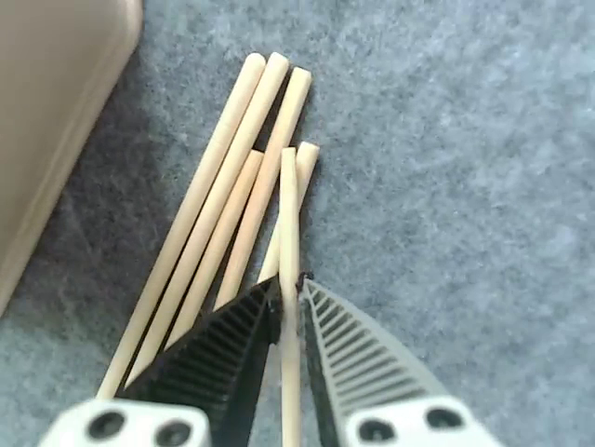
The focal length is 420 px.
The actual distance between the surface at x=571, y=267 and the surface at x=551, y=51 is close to 5.9 cm.
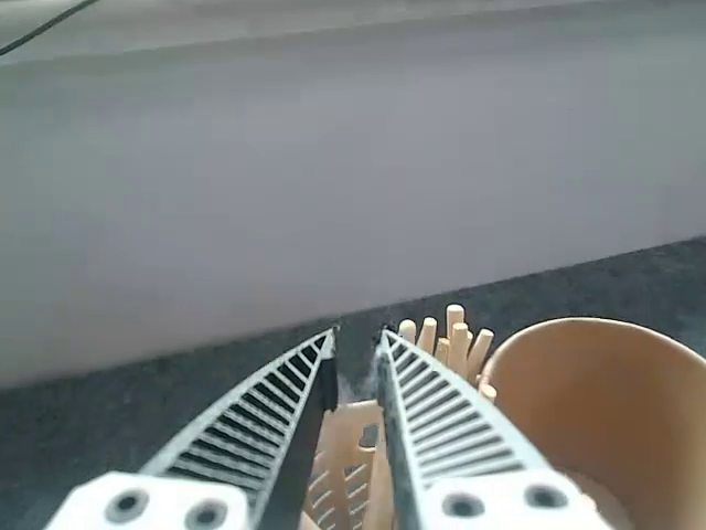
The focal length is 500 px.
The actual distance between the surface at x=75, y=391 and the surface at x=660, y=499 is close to 39.3 cm.
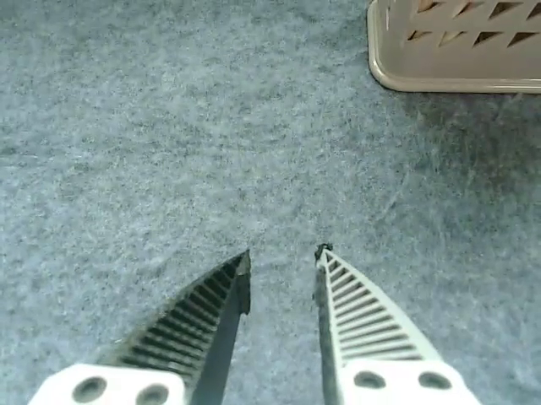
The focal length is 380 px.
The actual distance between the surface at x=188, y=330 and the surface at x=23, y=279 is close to 12.2 cm.
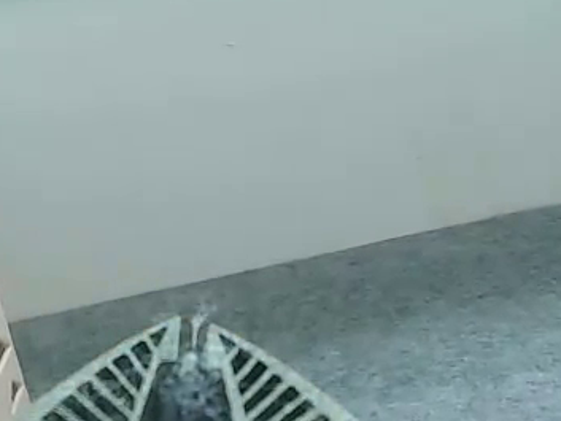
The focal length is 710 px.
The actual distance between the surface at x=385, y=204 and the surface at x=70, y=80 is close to 22.8 cm.
